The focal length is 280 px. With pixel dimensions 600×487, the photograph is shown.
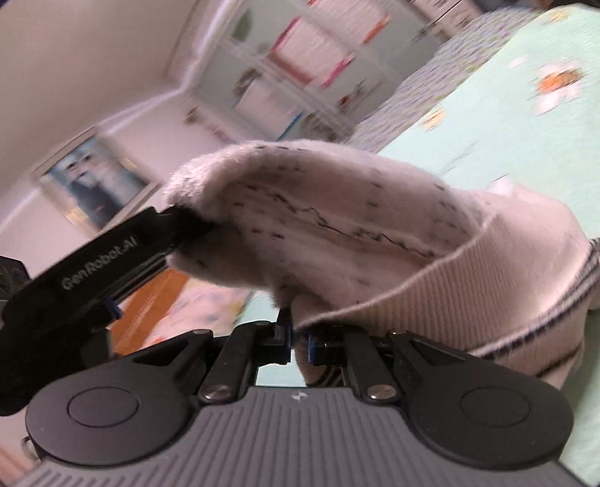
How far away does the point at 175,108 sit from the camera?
94.67 inches

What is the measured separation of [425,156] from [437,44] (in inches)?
75.87

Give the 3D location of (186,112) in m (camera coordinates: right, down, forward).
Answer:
(-1.177, -1.362, 2.473)

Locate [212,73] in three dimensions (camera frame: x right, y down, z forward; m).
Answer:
(-0.927, -1.777, 2.402)

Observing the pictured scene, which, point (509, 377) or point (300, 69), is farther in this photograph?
point (300, 69)

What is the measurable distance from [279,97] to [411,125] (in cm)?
198.0

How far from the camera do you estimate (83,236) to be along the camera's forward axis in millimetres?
1516

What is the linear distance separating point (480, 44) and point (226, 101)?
2537 millimetres

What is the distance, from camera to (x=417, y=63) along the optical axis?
6.004ft

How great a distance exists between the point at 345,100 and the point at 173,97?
179.4cm

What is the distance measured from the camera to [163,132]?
2.198 metres

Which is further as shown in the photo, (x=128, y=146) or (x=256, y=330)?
(x=128, y=146)

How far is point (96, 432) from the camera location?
0.110 feet

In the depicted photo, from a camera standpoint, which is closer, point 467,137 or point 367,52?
point 467,137

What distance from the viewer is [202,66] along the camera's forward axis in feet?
7.690

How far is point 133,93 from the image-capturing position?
7.022 feet

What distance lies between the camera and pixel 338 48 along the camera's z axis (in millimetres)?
1949

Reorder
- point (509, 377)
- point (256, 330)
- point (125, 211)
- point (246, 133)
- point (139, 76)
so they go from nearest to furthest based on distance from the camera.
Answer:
point (509, 377) → point (256, 330) → point (125, 211) → point (139, 76) → point (246, 133)

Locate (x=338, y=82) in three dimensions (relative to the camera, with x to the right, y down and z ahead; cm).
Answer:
(33.0, -144.6, 218.6)

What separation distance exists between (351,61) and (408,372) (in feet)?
8.384

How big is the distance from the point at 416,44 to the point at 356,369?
2.541 metres

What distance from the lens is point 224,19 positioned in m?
1.922

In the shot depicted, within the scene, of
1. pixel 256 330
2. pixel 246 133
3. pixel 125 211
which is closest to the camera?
pixel 256 330
